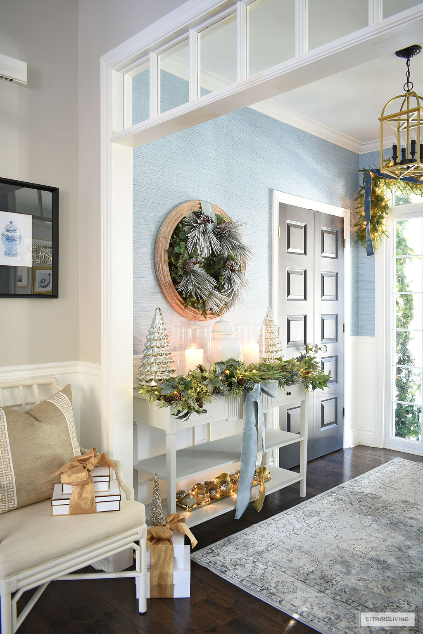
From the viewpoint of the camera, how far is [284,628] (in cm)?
189

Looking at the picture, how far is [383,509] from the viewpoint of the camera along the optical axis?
10.0 feet

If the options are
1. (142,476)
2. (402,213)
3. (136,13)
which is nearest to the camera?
(136,13)

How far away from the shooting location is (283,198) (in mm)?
3826

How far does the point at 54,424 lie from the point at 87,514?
417 millimetres

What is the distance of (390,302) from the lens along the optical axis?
454 centimetres

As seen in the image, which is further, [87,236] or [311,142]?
[311,142]

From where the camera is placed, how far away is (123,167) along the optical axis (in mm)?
2342

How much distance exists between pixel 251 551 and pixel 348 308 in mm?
2752

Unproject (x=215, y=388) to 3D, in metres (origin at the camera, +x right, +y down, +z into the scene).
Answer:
(0.02, 0.39, 2.58)

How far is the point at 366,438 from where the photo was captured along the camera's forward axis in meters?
4.72

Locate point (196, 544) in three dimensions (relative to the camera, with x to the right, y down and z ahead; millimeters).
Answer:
(-78, 1216, 2523)

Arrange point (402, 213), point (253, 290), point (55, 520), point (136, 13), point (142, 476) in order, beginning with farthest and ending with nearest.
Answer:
point (402, 213)
point (253, 290)
point (142, 476)
point (136, 13)
point (55, 520)

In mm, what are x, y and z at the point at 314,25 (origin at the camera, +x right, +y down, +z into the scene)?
(318, -902, 1463)

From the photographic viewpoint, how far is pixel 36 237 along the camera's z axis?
233 centimetres

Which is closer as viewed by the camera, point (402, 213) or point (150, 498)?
point (150, 498)

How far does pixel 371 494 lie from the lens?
10.9 ft

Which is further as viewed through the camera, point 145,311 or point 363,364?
point 363,364

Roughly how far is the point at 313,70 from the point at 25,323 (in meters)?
1.69

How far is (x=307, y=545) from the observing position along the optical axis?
2551mm

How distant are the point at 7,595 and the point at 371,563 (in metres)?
1.73

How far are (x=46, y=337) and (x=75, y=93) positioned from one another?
1.30 metres

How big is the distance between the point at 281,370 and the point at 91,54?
2080 millimetres
